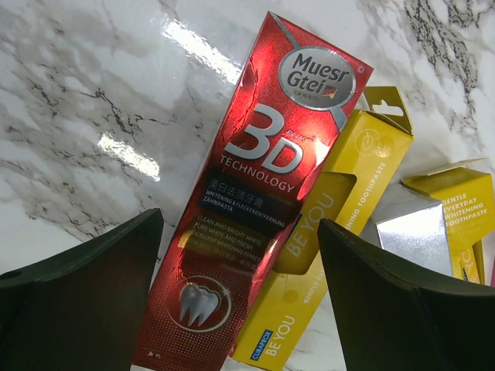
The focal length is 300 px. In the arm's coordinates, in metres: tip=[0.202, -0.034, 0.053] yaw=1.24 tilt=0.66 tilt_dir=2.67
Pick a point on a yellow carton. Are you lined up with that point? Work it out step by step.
Yellow carton: pixel (372, 146)
Going straight down, the gripper lands at: (236, 225)
Error right in the image ≈ 0.069 m
Error up in the image ≈ 0.039 m
Image right, in the arm's axes = (cos(yaw), sin(yaw)) = (cos(1.24), sin(1.24)) = (0.325, 0.946)
Image up, in the arm's axes = (-sin(yaw), cos(yaw)) = (-0.946, 0.325)
Move = error right × image right + error up × image up = 0.069 × (0.325, 0.946) + 0.039 × (-0.946, 0.325) = (-0.014, 0.078) m
New position = tip + move = (0.202, -0.034) + (-0.014, 0.078) = (0.188, 0.044) m
Length of the move = √((-0.014)² + 0.078²) = 0.079 m
Lined up (within 0.02 m)? 0.079 ≥ 0.02, so no
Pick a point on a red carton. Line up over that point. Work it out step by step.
Red carton: pixel (298, 92)
Going straight down, the gripper lands at: (236, 225)
Error right in the image ≈ 0.030 m
Error up in the image ≈ 0.064 m
Image right, in the arm's axes = (cos(yaw), sin(yaw)) = (cos(1.24), sin(1.24)) = (0.325, 0.946)
Image up, in the arm's axes = (-sin(yaw), cos(yaw)) = (-0.946, 0.325)
Move = error right × image right + error up × image up = 0.030 × (0.325, 0.946) + 0.064 × (-0.946, 0.325) = (-0.051, 0.049) m
New position = tip + move = (0.202, -0.034) + (-0.051, 0.049) = (0.151, 0.015) m
Length of the move = √((-0.051)² + 0.049²) = 0.071 m
Lined up before the move (within 0.02 m)? 0.071 ≥ 0.02, so no
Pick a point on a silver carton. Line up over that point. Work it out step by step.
Silver carton: pixel (406, 224)
Going straight down, the gripper lands at: (236, 225)
Error right in the image ≈ 0.090 m
Error up in the image ≈ -0.002 m
Image right, in the arm's axes = (cos(yaw), sin(yaw)) = (cos(1.24), sin(1.24)) = (0.325, 0.946)
Image up, in the arm's axes = (-sin(yaw), cos(yaw)) = (-0.946, 0.325)
Move = error right × image right + error up × image up = 0.090 × (0.325, 0.946) + (-0.002) × (-0.946, 0.325) = (0.031, 0.084) m
New position = tip + move = (0.202, -0.034) + (0.031, 0.084) = (0.233, 0.050) m
Length of the move = √(0.031² + 0.084²) = 0.090 m
Lined up before the move (within 0.02 m)? 0.090 ≥ 0.02, so no
